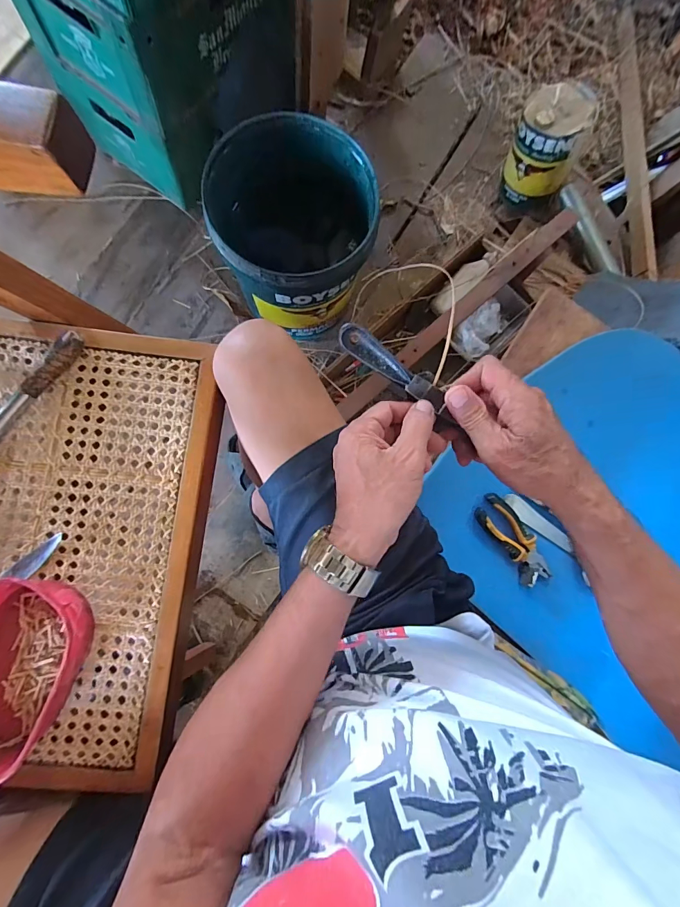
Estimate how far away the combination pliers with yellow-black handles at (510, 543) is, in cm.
60.1
